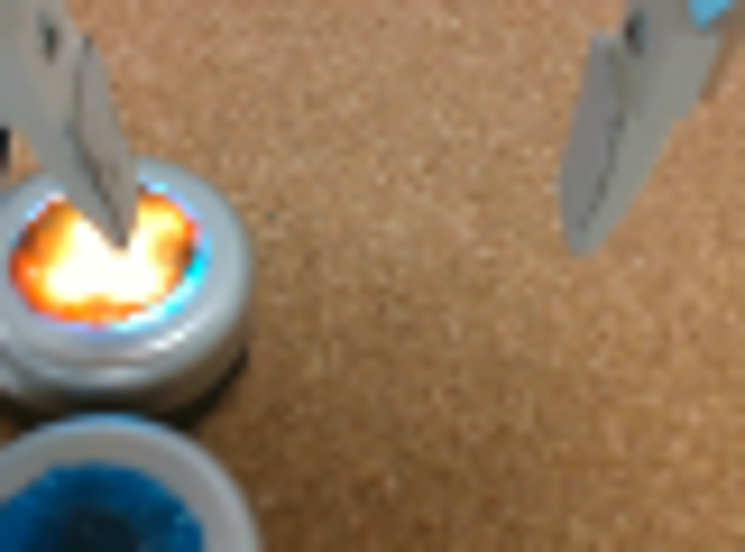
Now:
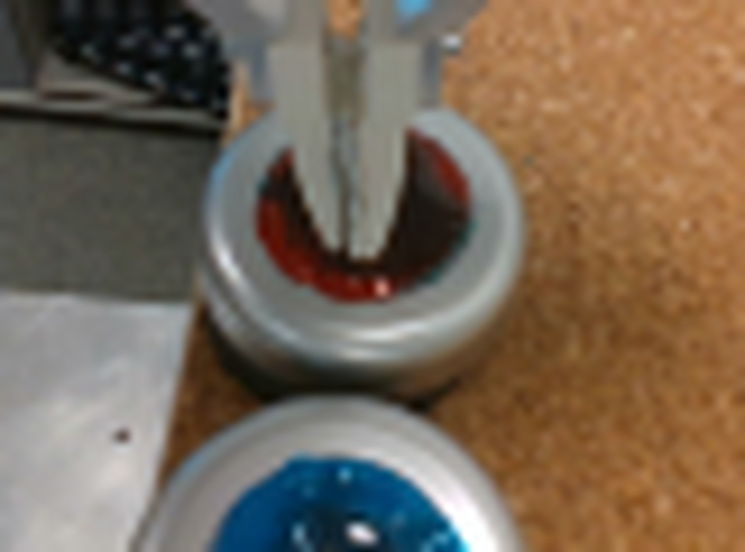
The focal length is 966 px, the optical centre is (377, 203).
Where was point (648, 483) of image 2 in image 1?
[379, 468]
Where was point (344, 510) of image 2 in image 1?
[94, 501]
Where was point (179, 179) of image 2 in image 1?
hidden
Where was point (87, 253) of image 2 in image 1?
out of view
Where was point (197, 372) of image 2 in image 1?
out of view
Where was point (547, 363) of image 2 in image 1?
[292, 380]
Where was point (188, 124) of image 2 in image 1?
hidden
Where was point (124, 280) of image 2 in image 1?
out of view
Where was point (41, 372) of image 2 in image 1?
out of view
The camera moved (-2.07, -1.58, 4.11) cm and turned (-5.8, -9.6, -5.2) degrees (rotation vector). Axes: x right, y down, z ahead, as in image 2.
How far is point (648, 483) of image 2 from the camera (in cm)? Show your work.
Match in image 1: (379, 468)
Lens distortion: small
With the camera's turn undone = (379, 468) rotated by (5.8, 9.6, 5.2) degrees = (521, 374)
Parallax in x = 521 - 648 = -127 px
Pixels from centre = 521 - 377 = 144 px
Depth = (focal length * move right - pixels from centre * move ahead) / parallax = (966 * (-2.07) - 144 * 4.11) / (-127) = (-1999.62 - 591.84) / (-127) = -2591.46 / (-127) = 20.4 cm
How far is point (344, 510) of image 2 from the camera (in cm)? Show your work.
Match in image 1: (94, 501)
Lens distortion: small
With the camera's turn undone = (94, 501) rotated by (5.8, 9.6, 5.2) degrees = (248, 370)
Parallax in y = 370 - 510 = -140 px
Pixels from centre = 370 - 203 = 167 px
Depth = (focal length * move down - pixels from centre * move ahead) / parallax = (966 * (-1.58) - 167 * 4.11) / (-140) = (-1526.28 - 686.37) / (-140) = -2212.65 / (-140) = 15.8 cm
